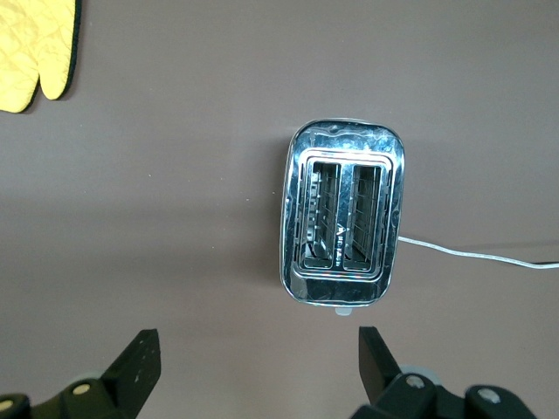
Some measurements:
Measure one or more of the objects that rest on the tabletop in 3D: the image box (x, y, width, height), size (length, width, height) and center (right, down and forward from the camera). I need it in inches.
silver toaster: [280, 119, 124, 189]; [9.7, 6.1, 7.4]; [3.2, -0.1, 20.9] in

